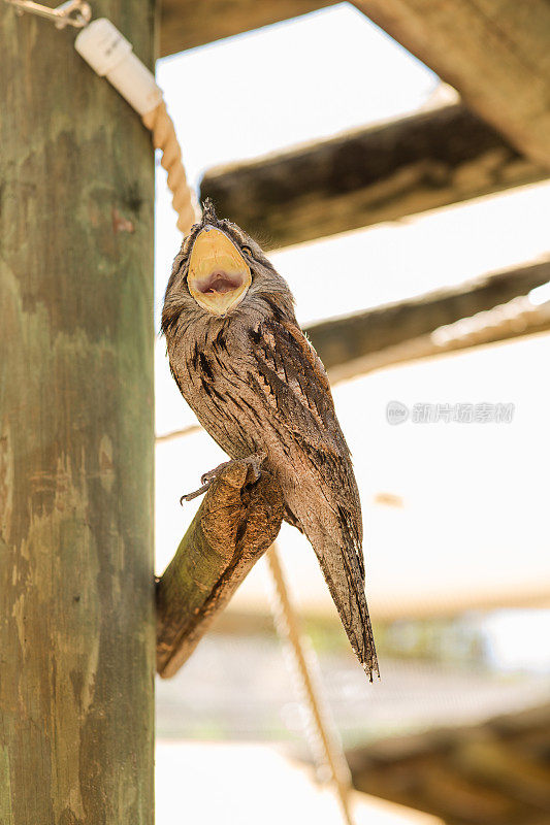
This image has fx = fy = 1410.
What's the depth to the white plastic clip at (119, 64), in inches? About 53.2 in.
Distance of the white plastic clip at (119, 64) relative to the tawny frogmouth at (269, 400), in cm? Straight line: 39.4 cm.
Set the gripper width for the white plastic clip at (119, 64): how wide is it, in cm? Something like 3.8 cm.
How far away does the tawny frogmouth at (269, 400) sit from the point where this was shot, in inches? Somewhere near 46.5 in.
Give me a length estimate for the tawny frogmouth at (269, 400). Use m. It's 0.405 m long.
